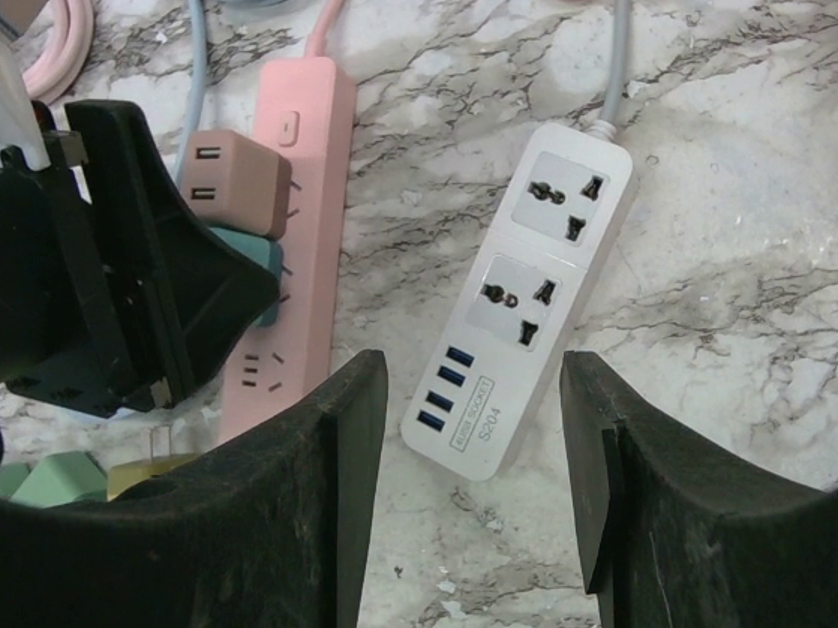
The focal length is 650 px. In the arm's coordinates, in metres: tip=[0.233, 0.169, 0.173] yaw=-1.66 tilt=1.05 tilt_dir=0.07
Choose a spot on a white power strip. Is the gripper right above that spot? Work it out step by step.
White power strip: at (573, 186)
Spot straight below the gripper: (580, 375)
Error right in the picture ≈ 0.004 m
Error up in the picture ≈ 0.081 m
Picture right, in the arm's axes = (cos(yaw), sin(yaw)) = (cos(-1.66), sin(-1.66)) = (-0.089, -0.996)
Picture up, in the arm's axes = (-sin(yaw), cos(yaw)) = (0.996, -0.089)
Move = error right × picture right + error up × picture up = 0.004 × (-0.089, -0.996) + 0.081 × (0.996, -0.089) = (0.080, -0.011) m
Goal = tip + move = (0.233, 0.169) + (0.080, -0.011) = (0.313, 0.158) m
Length of the move = √(0.080² + (-0.011)²) = 0.081 m
Lined up (within 0.02 m)? 0.081 ≥ 0.02, so no
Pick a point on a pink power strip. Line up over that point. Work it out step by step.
Pink power strip: at (303, 111)
Spot straight below the gripper: (580, 375)
Error right in the picture ≈ -0.129 m
Error up in the picture ≈ 0.131 m
Picture right, in the arm's axes = (cos(yaw), sin(yaw)) = (cos(-1.66), sin(-1.66)) = (-0.089, -0.996)
Picture up, in the arm's axes = (-sin(yaw), cos(yaw)) = (0.996, -0.089)
Move = error right × picture right + error up × picture up = -0.129 × (-0.089, -0.996) + 0.131 × (0.996, -0.089) = (0.142, 0.117) m
Goal = tip + move = (0.233, 0.169) + (0.142, 0.117) = (0.375, 0.286) m
Length of the move = √(0.142² + 0.117²) = 0.184 m
Lined up before moving (within 0.02 m)? 0.184 ≥ 0.02, so no
